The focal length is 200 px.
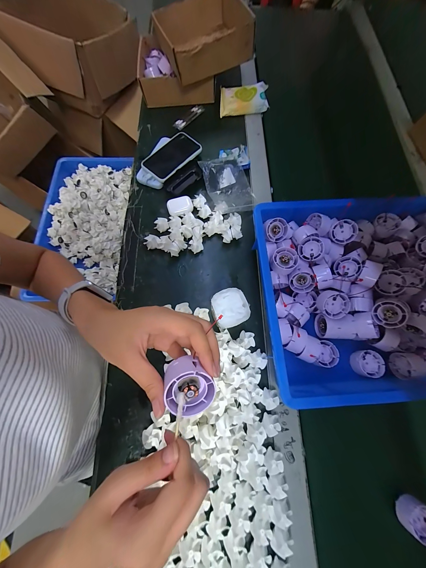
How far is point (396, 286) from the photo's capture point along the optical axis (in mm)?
367

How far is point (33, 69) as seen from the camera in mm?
870

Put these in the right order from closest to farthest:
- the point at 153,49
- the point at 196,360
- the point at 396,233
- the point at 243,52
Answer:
1. the point at 196,360
2. the point at 396,233
3. the point at 243,52
4. the point at 153,49

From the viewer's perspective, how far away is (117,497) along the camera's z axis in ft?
0.52

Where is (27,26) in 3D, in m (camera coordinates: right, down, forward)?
(-0.689, -0.957, 0.747)

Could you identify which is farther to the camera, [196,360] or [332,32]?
[332,32]

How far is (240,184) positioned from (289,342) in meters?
0.39

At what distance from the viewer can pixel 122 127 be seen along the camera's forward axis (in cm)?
111.6

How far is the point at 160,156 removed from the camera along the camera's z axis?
20.05 inches

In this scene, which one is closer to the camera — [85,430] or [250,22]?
[85,430]

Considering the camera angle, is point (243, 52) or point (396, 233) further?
point (243, 52)

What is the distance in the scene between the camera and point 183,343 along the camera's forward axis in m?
0.22

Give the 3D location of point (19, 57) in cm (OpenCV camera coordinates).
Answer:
(-80.2, -93.7, 83.3)

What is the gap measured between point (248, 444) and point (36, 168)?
4.686 feet

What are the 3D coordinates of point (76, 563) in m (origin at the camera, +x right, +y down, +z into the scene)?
(-0.111, 0.227, 0.163)

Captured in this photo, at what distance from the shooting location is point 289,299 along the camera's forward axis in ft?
1.24

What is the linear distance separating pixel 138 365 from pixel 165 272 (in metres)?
0.27

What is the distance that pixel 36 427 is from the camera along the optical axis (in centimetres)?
22.1

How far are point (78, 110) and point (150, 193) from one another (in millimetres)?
1002

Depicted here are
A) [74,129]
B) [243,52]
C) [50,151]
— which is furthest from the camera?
[74,129]

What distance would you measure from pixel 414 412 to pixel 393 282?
0.35 m

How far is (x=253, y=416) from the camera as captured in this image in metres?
0.34

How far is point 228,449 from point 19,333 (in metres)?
0.32
